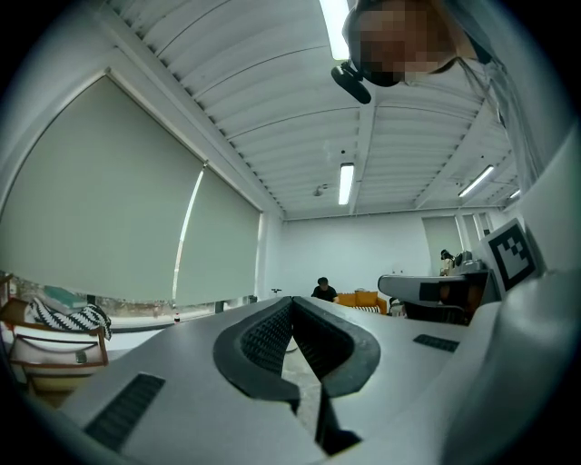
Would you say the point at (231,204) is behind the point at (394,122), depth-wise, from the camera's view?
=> Yes.
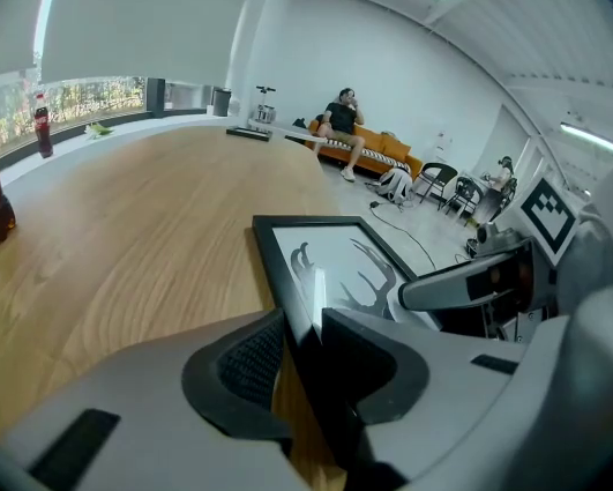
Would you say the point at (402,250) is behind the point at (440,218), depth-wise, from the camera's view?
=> No.
